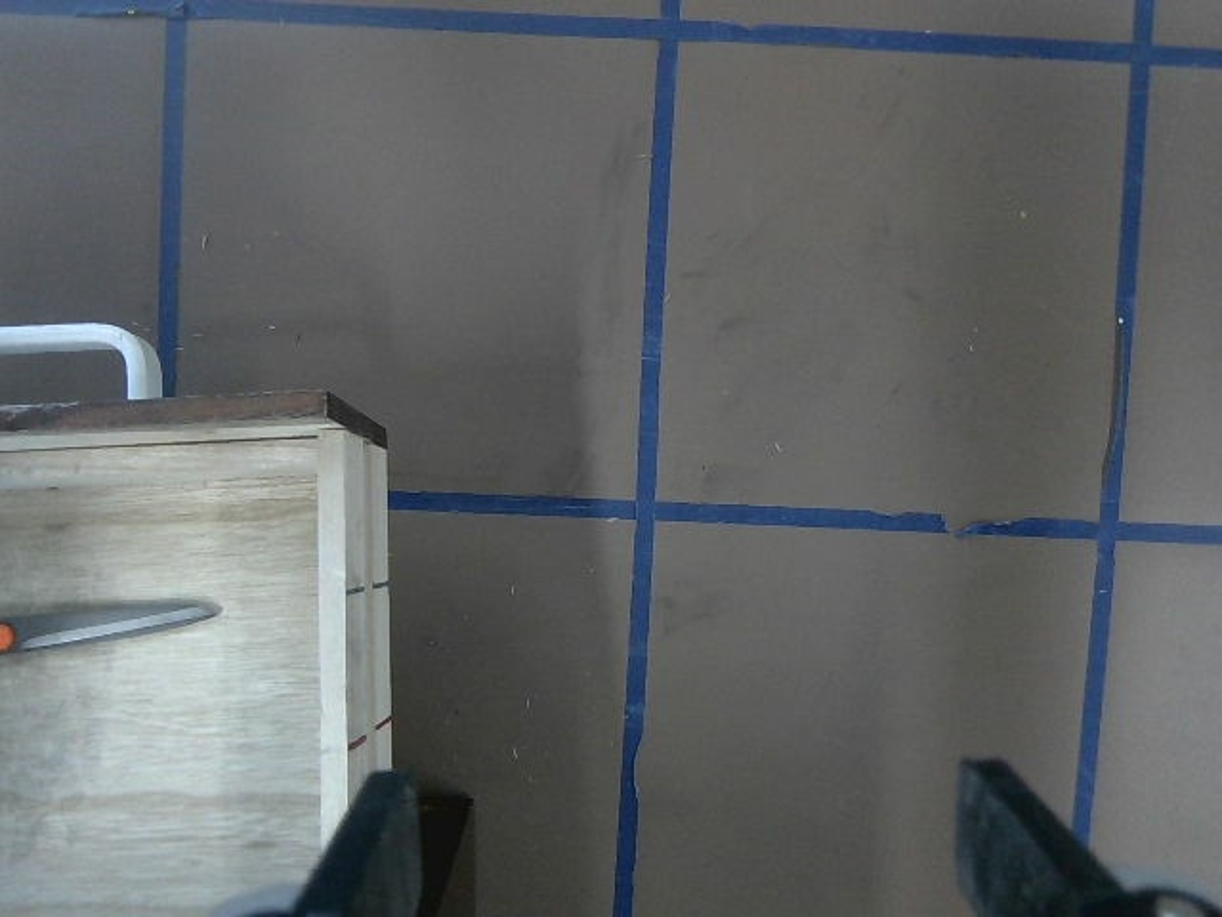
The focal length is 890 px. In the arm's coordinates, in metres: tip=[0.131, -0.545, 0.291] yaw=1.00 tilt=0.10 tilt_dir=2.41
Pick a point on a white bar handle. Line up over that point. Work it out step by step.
White bar handle: at (20, 339)
Where the gripper would land: (635, 573)
Gap right in the image ≈ -0.224 m
Gap up in the image ≈ 0.107 m
Image right, in the arm's axes = (cos(yaw), sin(yaw)) = (cos(1.00), sin(1.00)) = (0.540, 0.841)
Image up, in the arm's axes = (-sin(yaw), cos(yaw)) = (-0.841, 0.540)
Move = gap right · image right + gap up · image up = -0.224 · (0.540, 0.841) + 0.107 · (-0.841, 0.540) = (-0.211, -0.131) m
New position = tip + move = (0.131, -0.545) + (-0.211, -0.131) = (-0.080, -0.676) m
Length of the move = √((-0.211)² + (-0.131)²) = 0.248 m
Already lined up (within 0.02 m)? 0.248 ≥ 0.02, so no
